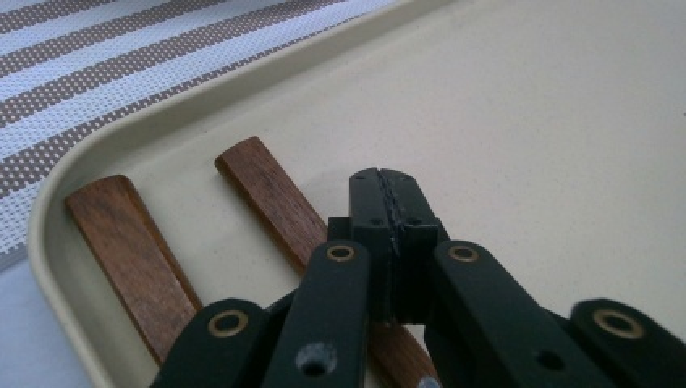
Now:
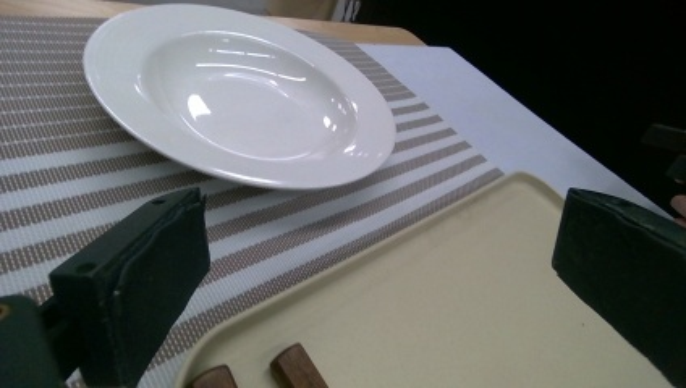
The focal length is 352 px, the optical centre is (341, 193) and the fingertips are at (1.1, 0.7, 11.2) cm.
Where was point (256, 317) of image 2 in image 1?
[174, 118]
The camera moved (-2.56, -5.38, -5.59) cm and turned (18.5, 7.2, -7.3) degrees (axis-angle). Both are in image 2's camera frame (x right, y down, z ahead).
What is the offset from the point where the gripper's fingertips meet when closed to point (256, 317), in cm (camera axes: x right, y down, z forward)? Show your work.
Match in image 1: (174, 118)
Lens distortion: small
With the camera's turn undone = (174, 118) rotated by (-18.5, -7.2, 7.3) degrees = (126, 207)
Disparity in x = 126 − 256 = -130 px
Pixels from centre = 126 − 341 = -215 px
Depth = (focal length × move right − pixels from centre × move ahead) ÷ disparity = (352 × (-2.56) − (-215) × (-5.59)) ÷ (-130) = (-901.12 − 1201.85) ÷ (-130) = -2102.97 ÷ (-130) = 16.2 cm
Right of the camera = (x − centre x) × depth ÷ focal length = (256 − 341) × 16.2 ÷ 352 = -3.9 cm
Down from the camera = (y − centre y) × depth ÷ focal length = (317 − 193) × 16.2 ÷ 352 = 5.7 cm
From the fingertips = (right, down, depth) − fingertips = (-3.9, 5.7, 16.2) − (1.1, 0.7, 11.2) = (-5.0, 5.0, 5.0) cm
Would the fingertips close on that exact spot? no
